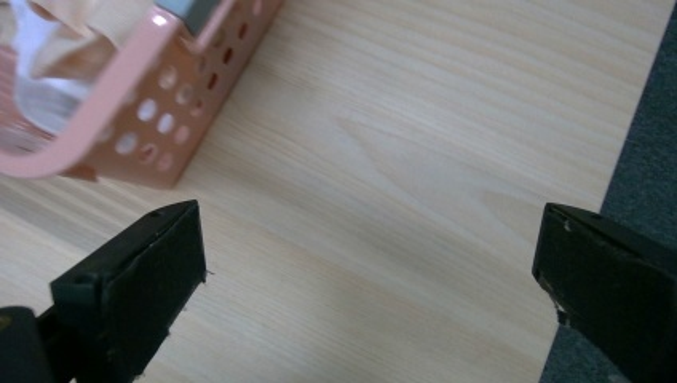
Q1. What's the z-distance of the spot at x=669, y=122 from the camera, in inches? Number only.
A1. 33.1

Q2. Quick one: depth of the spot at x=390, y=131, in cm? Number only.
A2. 18.5

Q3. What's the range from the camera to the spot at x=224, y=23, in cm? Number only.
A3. 15.1

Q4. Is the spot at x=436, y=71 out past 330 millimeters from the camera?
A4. Nope

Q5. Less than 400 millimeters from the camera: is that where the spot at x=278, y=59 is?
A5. Yep

